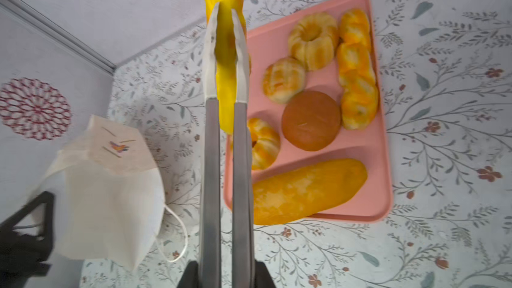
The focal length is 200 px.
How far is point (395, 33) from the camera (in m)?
0.331
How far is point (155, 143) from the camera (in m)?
0.555
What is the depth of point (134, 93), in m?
0.657
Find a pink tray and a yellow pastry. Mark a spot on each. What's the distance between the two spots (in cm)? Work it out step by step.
Pink tray: pixel (361, 145), depth ≈ 31.7 cm
Yellow pastry: pixel (313, 39), depth ≈ 36.4 cm
Gap across the image ≈ 18.9 cm
Depth gap = 36.4 − 31.7 = 4.7 cm
Straight-line distance = √(gap across the image² + depth gap²) = √(18.9² + 4.7²) = 19.5 cm
